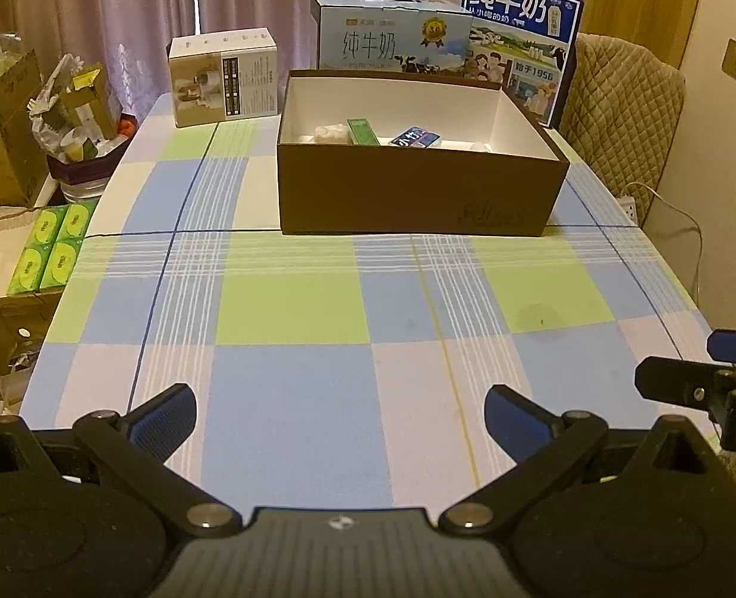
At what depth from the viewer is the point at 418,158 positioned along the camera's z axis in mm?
454

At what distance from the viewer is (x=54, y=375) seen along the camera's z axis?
0.347 m

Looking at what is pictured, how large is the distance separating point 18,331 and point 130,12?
1300 mm

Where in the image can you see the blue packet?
(414, 138)

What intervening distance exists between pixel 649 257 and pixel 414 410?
0.443 meters

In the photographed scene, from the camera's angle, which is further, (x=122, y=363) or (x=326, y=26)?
(x=326, y=26)

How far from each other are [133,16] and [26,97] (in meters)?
0.588

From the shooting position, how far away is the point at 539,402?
38.7 cm

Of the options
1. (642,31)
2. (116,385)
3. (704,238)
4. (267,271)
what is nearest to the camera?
(116,385)

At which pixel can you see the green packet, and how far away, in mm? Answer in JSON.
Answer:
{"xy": [365, 131], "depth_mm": 590}

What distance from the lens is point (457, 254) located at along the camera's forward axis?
1.706ft

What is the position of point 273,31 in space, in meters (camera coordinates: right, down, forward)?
(-0.342, -0.995, 1.409)

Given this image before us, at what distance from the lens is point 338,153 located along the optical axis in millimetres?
442

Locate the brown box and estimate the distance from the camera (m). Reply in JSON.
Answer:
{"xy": [414, 189], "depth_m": 0.485}

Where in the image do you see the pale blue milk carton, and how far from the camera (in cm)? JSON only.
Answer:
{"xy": [392, 36], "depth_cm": 65.9}

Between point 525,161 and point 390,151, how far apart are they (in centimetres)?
15.8

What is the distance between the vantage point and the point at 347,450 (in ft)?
1.122

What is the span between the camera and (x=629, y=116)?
888 millimetres

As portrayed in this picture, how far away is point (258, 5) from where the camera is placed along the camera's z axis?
132.2 cm

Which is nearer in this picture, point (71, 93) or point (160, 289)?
point (160, 289)

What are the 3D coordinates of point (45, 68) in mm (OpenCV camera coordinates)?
(-1285, -919, 1250)
